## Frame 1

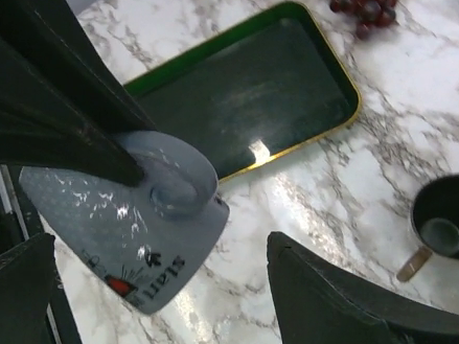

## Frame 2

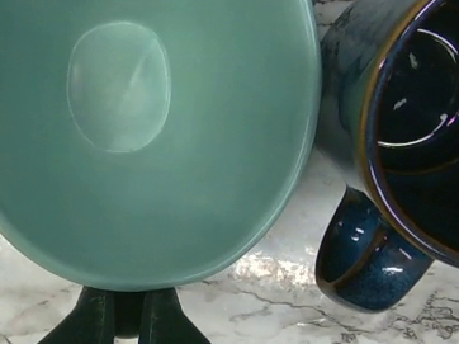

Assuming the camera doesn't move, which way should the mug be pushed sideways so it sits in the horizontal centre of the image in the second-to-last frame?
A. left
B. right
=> B
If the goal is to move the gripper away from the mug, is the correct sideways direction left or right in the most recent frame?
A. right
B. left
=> B
